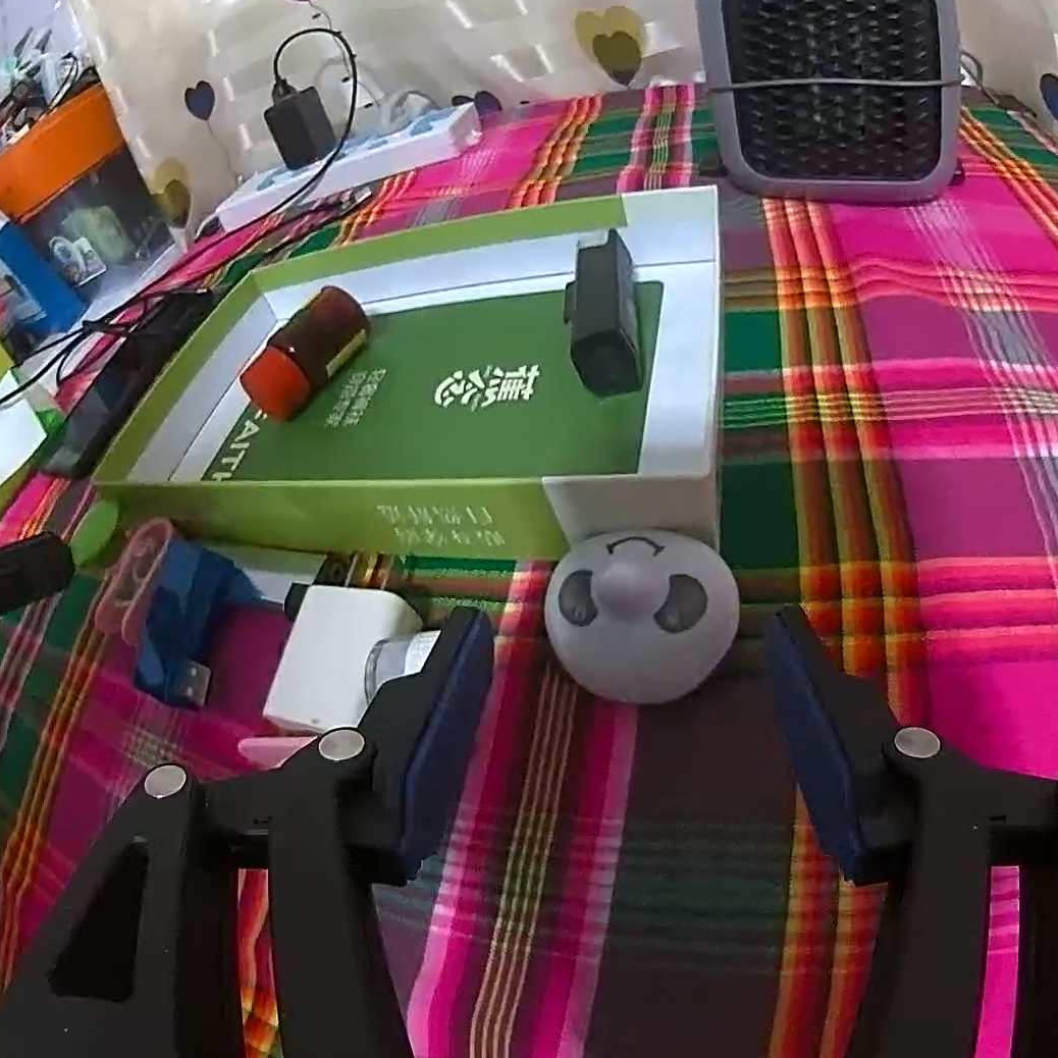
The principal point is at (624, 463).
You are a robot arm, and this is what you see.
1. Estimate the offset from the camera to the grey fan heater in inches, expressed along x right, y down, z forward.
(3.5, -6.5, 8.6)
2. Locate the red-capped brown bottle in 3D relative to the camera. Output x, y, z in inches, where the axes are x right, y down, z forward.
(-4.9, -1.7, 8.8)
3. I need the 3D location of the grey round face toy in the camera's coordinate frame (x right, y down, z forward). What is it in inches?
(0.2, 1.4, 5.1)
4. Taking the camera as the origin, where is the white charger? Express it as x, y, z in inches along x right, y down, z forward.
(-2.8, 1.8, 5.5)
